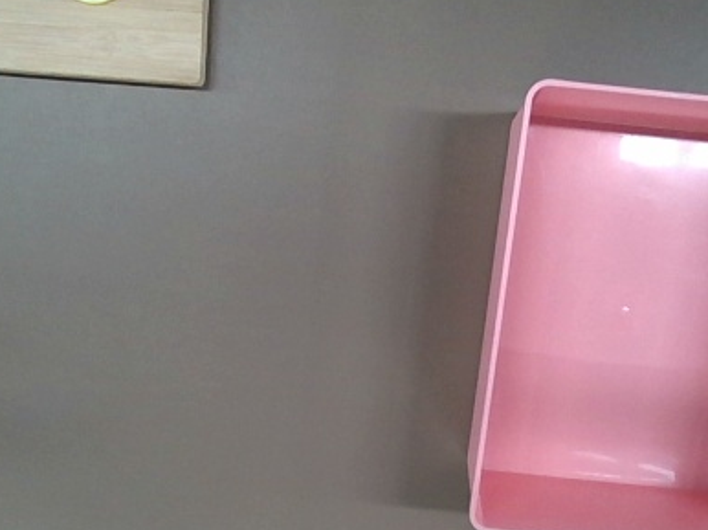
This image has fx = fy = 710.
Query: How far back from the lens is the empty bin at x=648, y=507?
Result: 556 mm.
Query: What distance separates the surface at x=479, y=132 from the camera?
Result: 576 mm.
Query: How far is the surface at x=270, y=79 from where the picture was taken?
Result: 579 mm.
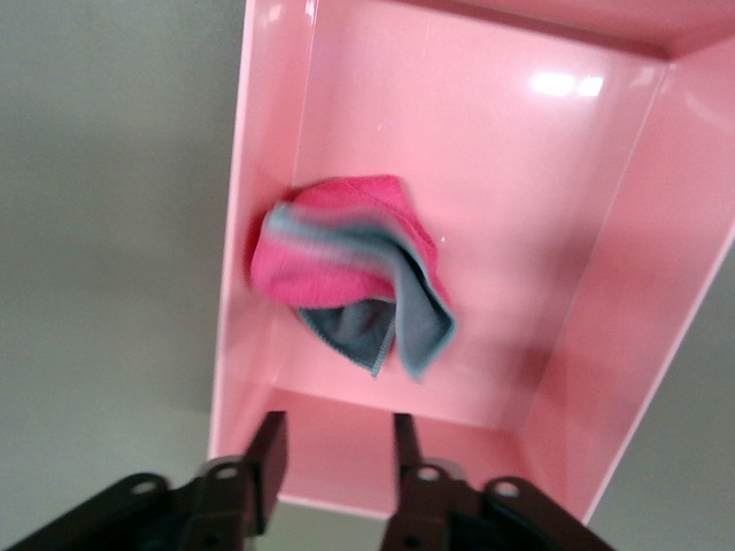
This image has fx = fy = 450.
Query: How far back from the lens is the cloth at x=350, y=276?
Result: 281 mm.
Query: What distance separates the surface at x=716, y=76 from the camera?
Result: 233 mm.
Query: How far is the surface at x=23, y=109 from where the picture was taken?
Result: 299 mm.
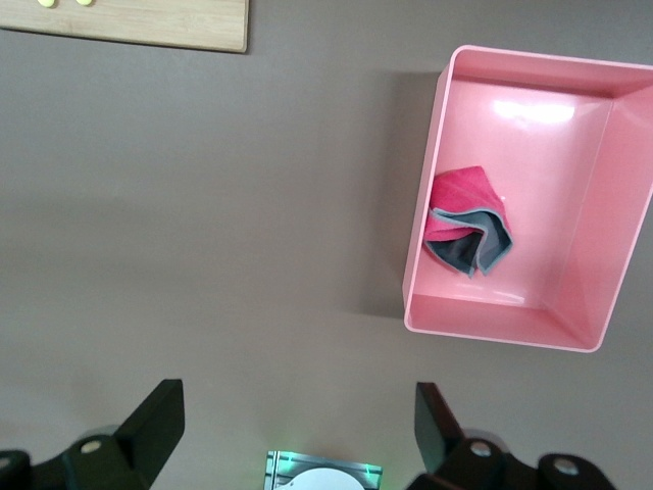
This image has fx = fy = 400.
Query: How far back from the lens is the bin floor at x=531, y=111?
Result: 500 mm.
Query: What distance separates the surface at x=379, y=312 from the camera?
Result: 582 mm.
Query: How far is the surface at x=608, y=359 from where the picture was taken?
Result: 581 mm.
